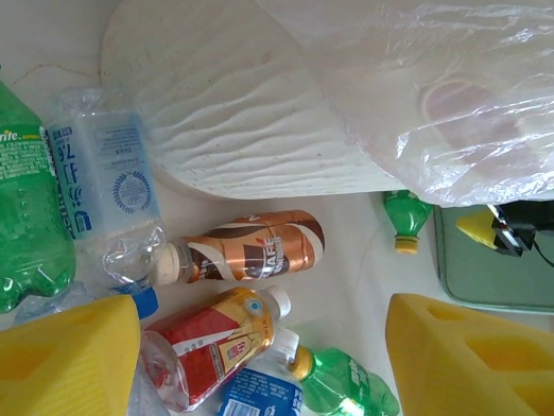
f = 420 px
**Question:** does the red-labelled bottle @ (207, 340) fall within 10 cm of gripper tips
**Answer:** no

